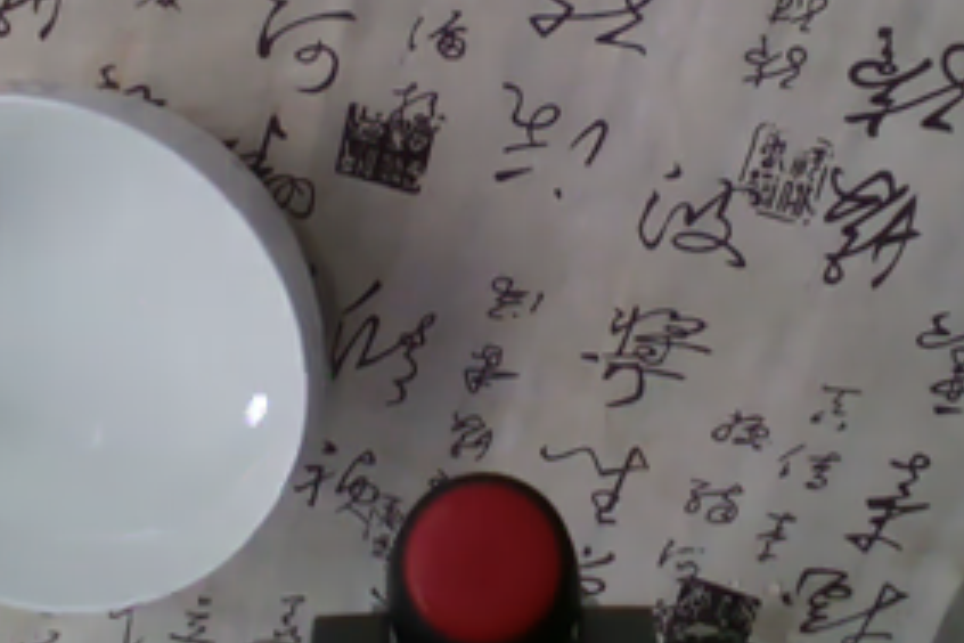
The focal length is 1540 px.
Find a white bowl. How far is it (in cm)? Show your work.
Location: (39, 302)
Edges: (42, 97), (42, 610)
Size in the image = 610 - 97 = 513 px
Real size ≈ 18.2 cm
Depth = focal length · real size / size in the image = 1540 · 18.2 / 513 = 54.6 cm
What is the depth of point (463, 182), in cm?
54.4
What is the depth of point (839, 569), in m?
0.575
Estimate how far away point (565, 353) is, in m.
0.560
